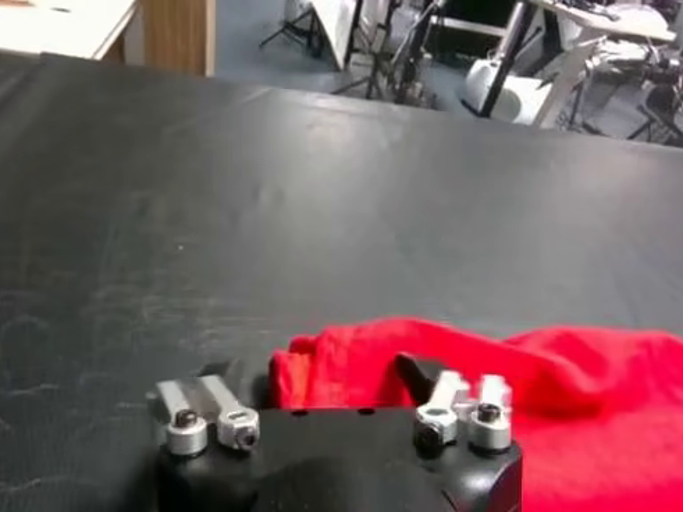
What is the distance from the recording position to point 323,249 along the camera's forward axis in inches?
12.83

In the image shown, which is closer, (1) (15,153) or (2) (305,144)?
(1) (15,153)

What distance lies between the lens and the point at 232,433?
148 mm

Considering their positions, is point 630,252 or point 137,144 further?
point 630,252

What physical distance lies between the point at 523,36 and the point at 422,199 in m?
2.222

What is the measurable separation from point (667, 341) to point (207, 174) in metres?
0.328

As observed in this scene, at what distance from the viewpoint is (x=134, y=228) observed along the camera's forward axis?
29.5 centimetres

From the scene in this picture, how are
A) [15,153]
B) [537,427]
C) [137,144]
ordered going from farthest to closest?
[137,144]
[15,153]
[537,427]

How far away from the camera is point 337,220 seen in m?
0.356

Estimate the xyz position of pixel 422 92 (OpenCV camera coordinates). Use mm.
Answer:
(510, -1046, 2978)

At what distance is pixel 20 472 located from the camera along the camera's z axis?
0.172 meters

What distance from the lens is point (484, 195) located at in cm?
44.0

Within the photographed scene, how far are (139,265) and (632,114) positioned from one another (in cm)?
415.1

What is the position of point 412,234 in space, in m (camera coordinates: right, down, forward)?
(0.055, -0.017, 0.366)

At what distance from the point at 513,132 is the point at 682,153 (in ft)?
0.873

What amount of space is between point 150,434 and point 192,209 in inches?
6.78

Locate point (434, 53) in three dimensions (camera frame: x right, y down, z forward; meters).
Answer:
(0.748, -1.640, 3.773)

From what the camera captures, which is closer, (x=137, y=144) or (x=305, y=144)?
(x=137, y=144)

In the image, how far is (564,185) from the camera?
49.6 cm

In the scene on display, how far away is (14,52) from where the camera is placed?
1.460ft

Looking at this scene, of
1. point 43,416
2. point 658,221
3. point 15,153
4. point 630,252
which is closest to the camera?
point 43,416

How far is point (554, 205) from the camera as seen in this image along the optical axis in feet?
1.498

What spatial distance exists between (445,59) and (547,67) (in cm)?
108.2
